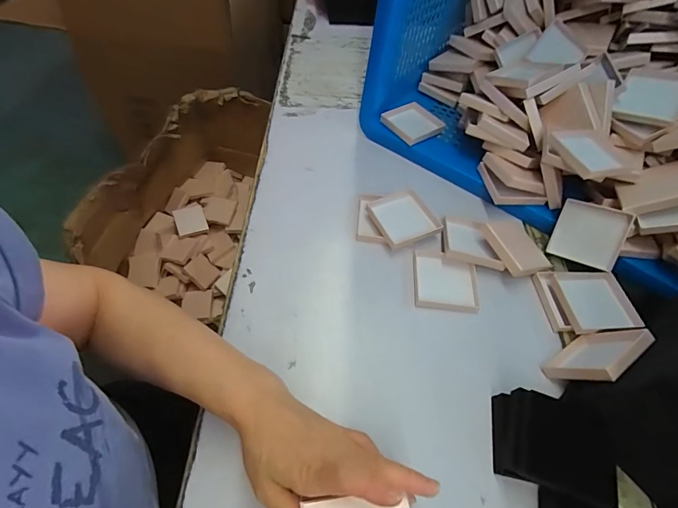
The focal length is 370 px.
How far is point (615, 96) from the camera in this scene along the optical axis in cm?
50.1

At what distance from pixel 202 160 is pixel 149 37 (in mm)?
569

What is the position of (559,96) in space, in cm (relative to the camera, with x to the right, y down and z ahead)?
(30.9, -22.1, 52.3)

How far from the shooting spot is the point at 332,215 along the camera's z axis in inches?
20.64

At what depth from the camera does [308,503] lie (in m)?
0.264

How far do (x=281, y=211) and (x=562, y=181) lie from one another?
408 mm

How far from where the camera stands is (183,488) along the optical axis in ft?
1.077

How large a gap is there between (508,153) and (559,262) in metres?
0.164

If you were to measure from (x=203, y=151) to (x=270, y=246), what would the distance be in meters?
0.847

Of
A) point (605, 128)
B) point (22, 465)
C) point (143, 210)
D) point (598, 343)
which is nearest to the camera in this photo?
point (22, 465)

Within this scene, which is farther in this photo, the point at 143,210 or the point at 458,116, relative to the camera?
the point at 143,210

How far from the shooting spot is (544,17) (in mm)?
599

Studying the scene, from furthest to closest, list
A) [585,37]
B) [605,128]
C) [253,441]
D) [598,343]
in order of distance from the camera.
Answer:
[585,37]
[605,128]
[598,343]
[253,441]

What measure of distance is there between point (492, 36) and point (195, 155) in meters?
0.911

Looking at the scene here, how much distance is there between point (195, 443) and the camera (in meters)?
0.347

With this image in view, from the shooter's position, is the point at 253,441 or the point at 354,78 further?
the point at 354,78

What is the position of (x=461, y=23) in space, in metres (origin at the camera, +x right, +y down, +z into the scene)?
(0.222, -0.417, 0.674)

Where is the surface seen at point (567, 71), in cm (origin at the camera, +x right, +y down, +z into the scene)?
(30.8, -24.6, 50.1)

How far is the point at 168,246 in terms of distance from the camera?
3.308 feet

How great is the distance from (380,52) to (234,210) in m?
0.680

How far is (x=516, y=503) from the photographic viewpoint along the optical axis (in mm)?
340

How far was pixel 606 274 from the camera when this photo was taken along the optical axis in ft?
1.514

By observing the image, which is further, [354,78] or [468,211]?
[354,78]
